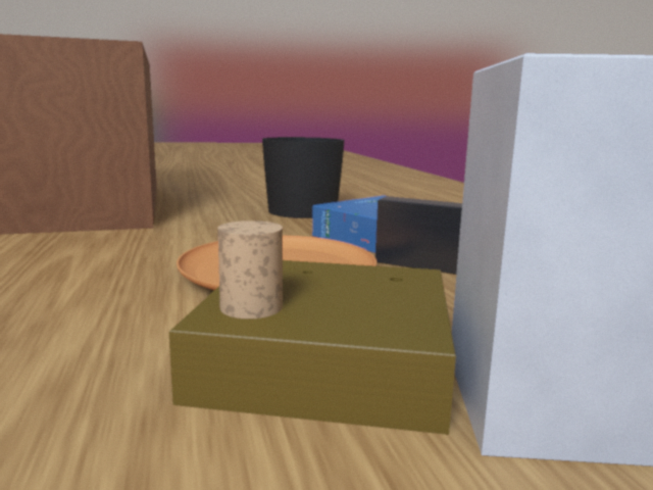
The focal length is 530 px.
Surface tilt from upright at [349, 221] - 0 deg
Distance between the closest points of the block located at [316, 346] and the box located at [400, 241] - 10.1 cm
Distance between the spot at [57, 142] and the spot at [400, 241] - 32.2 cm
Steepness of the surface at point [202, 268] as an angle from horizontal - 2 deg
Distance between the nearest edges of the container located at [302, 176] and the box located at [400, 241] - 16.2 cm
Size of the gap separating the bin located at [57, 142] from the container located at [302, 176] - 11.9 cm
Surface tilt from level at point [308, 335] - 0 deg
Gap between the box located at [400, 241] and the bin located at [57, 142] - 23.4 cm
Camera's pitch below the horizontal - 14 deg
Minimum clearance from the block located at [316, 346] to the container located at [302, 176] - 27.3 cm
